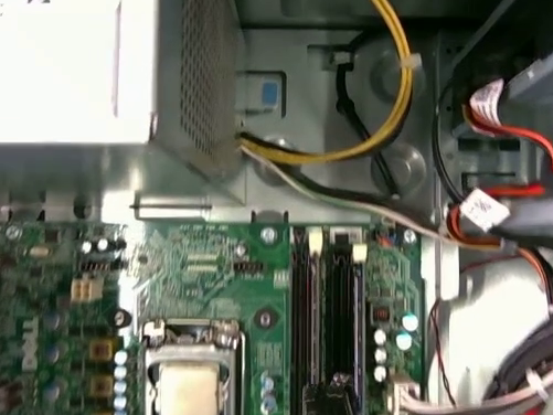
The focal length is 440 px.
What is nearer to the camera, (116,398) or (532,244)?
(532,244)

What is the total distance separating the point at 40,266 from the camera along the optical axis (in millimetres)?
232

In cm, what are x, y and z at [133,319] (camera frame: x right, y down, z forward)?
(-7.4, 5.8, 22.7)

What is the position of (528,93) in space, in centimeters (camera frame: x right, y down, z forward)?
(9.6, -4.4, 16.4)

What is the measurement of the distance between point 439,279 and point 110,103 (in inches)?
7.52

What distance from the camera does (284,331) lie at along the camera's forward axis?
8.78 inches

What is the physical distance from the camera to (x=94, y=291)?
221 mm

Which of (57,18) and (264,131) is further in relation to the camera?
(264,131)

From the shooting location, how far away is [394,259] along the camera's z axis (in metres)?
0.224

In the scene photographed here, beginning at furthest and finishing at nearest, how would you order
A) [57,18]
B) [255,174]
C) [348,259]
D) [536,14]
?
[255,174], [348,259], [536,14], [57,18]

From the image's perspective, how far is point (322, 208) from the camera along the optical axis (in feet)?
0.776

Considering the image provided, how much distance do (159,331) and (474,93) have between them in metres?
0.184

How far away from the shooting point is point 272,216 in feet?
0.779

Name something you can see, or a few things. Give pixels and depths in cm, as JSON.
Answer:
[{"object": "cpu socket", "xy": [191, 392], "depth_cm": 21.6}, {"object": "green motherboard", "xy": [70, 326], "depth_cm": 22.8}]

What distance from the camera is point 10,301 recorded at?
0.231m

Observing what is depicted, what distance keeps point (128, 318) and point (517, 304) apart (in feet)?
0.691

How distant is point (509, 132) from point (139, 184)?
137mm

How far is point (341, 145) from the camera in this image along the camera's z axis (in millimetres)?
241
